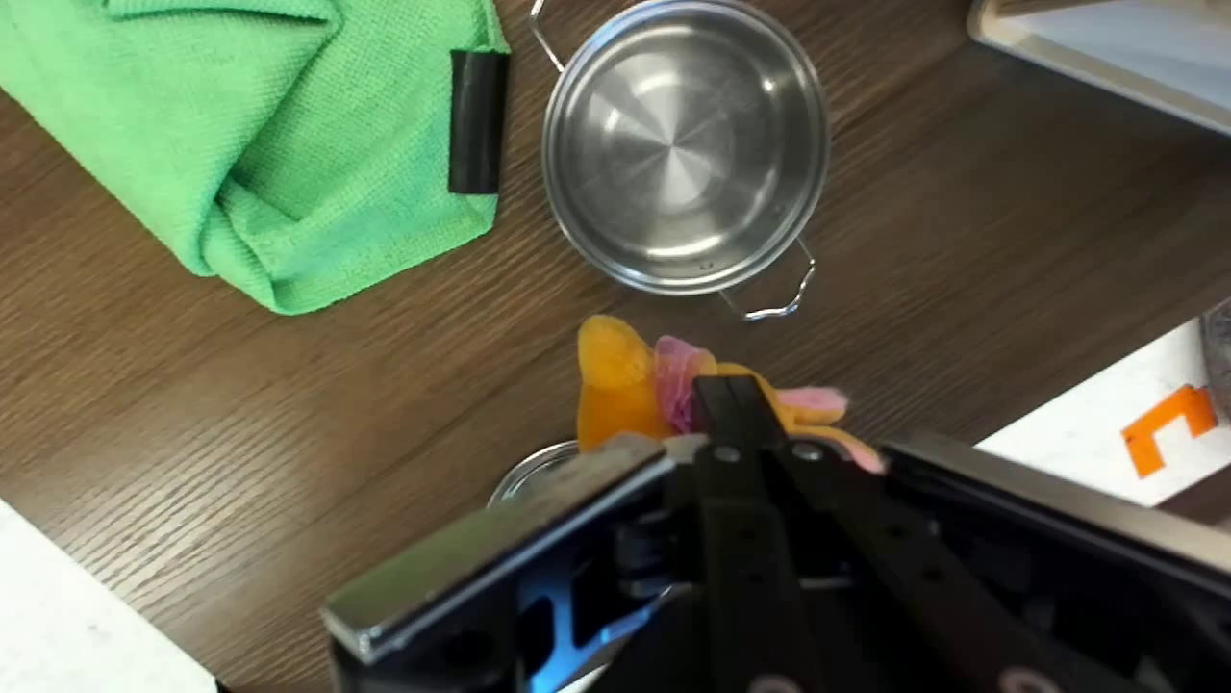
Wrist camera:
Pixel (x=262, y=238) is 1 inch above the table.
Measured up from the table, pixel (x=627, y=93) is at 0 inches.
